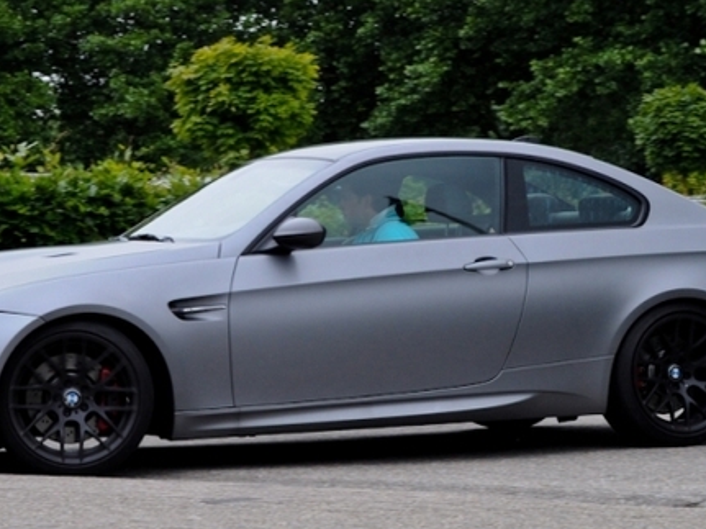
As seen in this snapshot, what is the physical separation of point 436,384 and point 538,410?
580 mm

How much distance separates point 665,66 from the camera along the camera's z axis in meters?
42.5

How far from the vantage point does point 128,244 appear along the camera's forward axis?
916cm

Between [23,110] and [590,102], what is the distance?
14.2 metres

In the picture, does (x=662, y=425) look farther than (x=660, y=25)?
No

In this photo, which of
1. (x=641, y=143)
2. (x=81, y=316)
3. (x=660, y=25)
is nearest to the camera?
(x=81, y=316)

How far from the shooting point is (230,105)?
2806 cm

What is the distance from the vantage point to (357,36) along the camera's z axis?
47.3 meters

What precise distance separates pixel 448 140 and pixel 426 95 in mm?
35869

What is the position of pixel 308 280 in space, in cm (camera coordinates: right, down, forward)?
(-20, 8, 889)

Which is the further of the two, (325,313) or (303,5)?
(303,5)

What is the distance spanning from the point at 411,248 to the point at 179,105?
20403mm

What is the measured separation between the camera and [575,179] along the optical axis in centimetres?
974

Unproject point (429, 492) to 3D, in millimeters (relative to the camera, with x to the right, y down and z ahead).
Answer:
(328, 972, 8204)

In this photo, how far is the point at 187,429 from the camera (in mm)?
8762

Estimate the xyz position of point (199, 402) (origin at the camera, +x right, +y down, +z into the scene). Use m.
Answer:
(-0.70, 0.63, 8.75)

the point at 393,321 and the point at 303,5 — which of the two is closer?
the point at 393,321

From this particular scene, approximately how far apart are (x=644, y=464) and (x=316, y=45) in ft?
129

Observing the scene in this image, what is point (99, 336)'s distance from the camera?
8544mm

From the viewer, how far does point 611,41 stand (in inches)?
1742

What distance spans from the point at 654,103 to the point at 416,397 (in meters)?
24.4

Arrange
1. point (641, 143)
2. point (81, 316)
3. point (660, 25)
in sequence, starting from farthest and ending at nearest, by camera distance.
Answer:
1. point (660, 25)
2. point (641, 143)
3. point (81, 316)

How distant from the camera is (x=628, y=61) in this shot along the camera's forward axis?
4293cm
